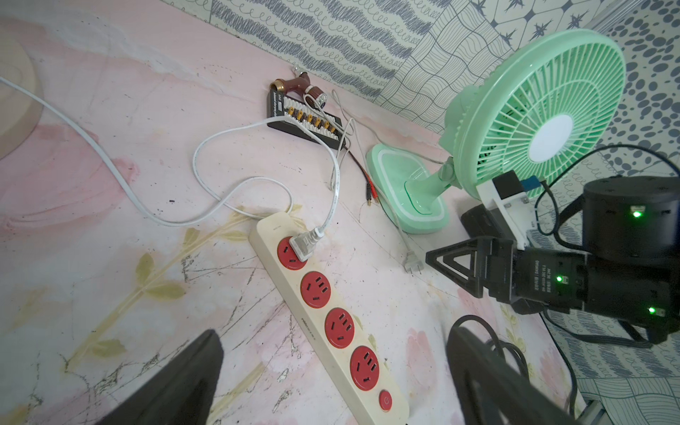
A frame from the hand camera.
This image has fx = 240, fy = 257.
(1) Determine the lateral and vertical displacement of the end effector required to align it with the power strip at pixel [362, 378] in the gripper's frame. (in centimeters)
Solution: 2.7 centimeters to the right; 16.6 centimeters down
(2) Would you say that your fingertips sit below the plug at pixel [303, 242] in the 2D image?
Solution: yes
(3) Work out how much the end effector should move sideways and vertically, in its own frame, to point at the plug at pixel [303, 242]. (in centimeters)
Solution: 3.4 centimeters to the left; 5.9 centimeters down
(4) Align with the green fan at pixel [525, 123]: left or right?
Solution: right
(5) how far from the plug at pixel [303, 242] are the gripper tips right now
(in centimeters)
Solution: ~16.3 centimeters
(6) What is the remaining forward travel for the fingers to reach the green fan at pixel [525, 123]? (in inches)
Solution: ~9.2 inches
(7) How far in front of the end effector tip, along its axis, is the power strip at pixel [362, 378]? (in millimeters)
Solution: ~80 millimeters
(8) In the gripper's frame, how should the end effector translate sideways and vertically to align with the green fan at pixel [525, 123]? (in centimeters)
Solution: 22.7 centimeters to the right; 4.3 centimeters up
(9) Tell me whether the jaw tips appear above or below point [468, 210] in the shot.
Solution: below
